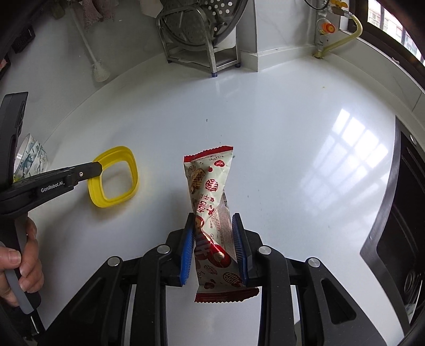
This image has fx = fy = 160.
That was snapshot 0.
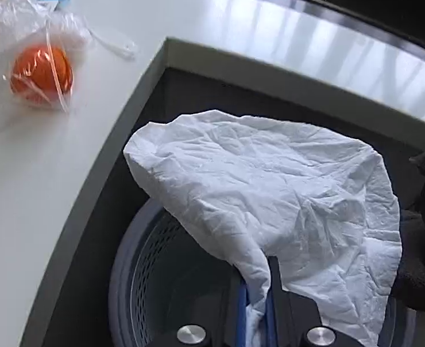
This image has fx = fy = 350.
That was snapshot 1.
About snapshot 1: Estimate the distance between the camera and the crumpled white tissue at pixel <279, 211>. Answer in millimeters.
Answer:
126
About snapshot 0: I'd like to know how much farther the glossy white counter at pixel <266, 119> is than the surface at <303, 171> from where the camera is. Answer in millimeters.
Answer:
45
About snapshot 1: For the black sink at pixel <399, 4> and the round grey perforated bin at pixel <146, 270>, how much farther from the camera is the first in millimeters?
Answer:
308
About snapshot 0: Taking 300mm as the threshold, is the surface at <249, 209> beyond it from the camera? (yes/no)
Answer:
no
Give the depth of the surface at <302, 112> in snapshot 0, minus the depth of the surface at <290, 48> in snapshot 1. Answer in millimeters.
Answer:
-83
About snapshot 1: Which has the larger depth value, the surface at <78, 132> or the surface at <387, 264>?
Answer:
surface at <78, 132>
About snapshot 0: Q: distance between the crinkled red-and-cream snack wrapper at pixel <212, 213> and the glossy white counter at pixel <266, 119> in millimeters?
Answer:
174
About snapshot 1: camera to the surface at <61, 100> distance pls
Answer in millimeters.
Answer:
240
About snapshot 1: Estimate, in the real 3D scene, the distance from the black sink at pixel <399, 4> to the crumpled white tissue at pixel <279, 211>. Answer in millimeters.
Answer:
703
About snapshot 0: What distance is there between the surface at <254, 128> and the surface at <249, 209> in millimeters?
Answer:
115
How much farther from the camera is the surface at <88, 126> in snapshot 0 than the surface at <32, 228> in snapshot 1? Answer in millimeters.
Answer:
94
